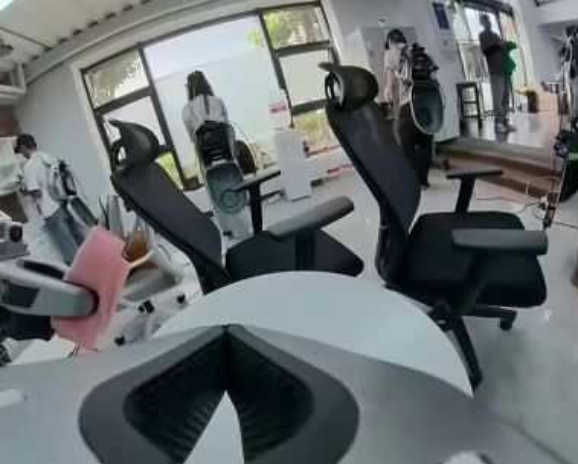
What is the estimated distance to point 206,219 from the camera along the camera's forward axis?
969mm

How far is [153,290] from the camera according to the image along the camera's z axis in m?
0.986

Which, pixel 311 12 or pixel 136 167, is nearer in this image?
pixel 136 167

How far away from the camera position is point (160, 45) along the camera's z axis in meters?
2.243

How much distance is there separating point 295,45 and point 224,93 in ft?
4.140

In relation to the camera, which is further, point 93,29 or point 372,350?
point 93,29

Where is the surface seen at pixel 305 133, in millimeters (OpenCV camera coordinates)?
(292, -1455, 3313)

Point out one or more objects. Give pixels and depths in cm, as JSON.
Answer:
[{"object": "cloth", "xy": [96, 264], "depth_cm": 14.7}]

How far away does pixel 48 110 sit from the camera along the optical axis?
1785 millimetres

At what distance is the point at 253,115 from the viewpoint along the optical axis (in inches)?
117.91

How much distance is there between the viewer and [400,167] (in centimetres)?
86.8

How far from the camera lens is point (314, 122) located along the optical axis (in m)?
3.294

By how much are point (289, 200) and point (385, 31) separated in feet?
8.337

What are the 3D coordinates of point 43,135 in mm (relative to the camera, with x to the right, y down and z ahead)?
(-3361, -1353, 1875)

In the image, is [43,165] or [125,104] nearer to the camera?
[43,165]

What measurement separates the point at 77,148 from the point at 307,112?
11.121 ft

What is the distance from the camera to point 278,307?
421 millimetres

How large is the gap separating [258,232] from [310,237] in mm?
602
